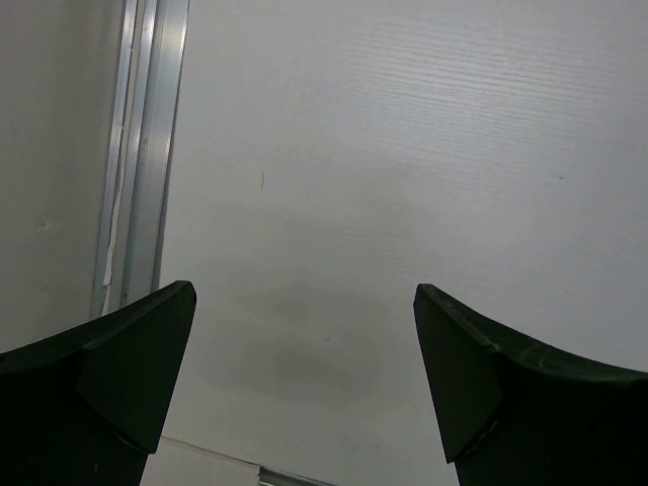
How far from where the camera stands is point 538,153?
0.286m

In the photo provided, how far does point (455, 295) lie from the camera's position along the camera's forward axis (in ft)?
1.017

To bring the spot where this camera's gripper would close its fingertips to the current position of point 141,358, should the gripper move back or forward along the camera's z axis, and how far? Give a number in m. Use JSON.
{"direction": "back", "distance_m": 0.041}

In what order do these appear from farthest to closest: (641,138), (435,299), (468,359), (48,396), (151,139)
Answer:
(151,139) > (641,138) > (435,299) > (468,359) > (48,396)

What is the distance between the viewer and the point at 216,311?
0.344m

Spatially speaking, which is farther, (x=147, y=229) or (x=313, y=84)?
(x=147, y=229)

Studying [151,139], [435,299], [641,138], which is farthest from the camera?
[151,139]

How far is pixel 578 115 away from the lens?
278 millimetres

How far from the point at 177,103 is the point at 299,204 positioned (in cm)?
12.9

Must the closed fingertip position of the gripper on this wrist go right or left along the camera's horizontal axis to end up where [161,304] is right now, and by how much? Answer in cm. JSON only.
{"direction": "left", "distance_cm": 4.2}

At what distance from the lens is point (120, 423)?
98 millimetres

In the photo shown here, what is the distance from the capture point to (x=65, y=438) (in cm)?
7.7

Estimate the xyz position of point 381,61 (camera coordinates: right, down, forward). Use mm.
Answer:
(48, -138, 293)

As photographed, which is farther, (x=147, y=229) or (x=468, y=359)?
(x=147, y=229)

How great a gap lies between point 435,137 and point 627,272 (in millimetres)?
172

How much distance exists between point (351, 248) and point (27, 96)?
0.268m

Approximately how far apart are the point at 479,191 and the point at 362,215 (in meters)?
0.088

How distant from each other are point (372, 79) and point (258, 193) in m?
0.124

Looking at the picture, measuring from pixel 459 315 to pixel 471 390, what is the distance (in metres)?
0.021

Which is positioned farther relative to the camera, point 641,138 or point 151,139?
point 151,139

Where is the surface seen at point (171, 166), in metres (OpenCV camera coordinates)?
(-0.120, -0.067, 0.329)

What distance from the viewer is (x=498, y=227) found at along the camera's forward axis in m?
0.297

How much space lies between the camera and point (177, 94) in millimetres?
323

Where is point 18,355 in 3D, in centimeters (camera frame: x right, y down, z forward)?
(-6.0, 2.2, 7.9)

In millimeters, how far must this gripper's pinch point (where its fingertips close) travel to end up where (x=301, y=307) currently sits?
185

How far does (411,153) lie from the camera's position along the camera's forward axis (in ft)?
0.983

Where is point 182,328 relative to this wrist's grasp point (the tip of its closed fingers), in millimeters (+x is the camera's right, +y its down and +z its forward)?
(-42, 12, -9)
